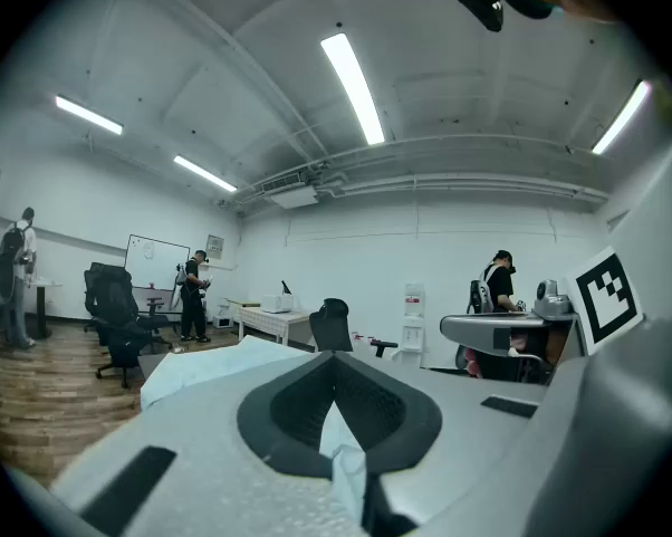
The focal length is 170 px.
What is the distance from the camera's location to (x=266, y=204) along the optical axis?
3.930 metres

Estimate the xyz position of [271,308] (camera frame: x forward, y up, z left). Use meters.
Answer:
(2.278, -0.577, 0.915)

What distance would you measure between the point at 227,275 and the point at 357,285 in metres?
3.431

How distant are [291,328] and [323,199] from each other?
2.705 meters

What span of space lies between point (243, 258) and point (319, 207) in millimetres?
2377

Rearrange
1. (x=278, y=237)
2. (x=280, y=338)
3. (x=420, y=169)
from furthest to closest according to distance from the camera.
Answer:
1. (x=278, y=237)
2. (x=280, y=338)
3. (x=420, y=169)

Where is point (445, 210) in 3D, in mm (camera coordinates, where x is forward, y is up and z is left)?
(2351, 928, -1761)

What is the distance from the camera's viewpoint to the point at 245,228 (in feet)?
13.805

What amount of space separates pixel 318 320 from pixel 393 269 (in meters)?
1.724

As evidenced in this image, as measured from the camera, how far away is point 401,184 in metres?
2.263

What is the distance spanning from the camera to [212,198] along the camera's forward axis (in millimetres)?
3339

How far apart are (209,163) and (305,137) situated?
1.872 m

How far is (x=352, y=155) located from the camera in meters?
2.490

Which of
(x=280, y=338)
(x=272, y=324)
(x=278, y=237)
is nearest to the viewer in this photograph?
(x=272, y=324)

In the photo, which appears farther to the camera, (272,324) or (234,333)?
(234,333)

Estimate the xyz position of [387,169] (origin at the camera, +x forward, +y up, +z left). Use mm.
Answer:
(2571, 1697, -892)

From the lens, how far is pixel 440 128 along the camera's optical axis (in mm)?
1716

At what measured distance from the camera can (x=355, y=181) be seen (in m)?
2.578

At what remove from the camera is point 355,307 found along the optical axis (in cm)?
270.3

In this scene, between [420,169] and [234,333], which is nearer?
[420,169]

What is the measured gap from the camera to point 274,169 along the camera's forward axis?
2.897 meters

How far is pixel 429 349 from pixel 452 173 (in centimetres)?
247.0

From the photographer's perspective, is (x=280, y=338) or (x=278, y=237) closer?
(x=280, y=338)
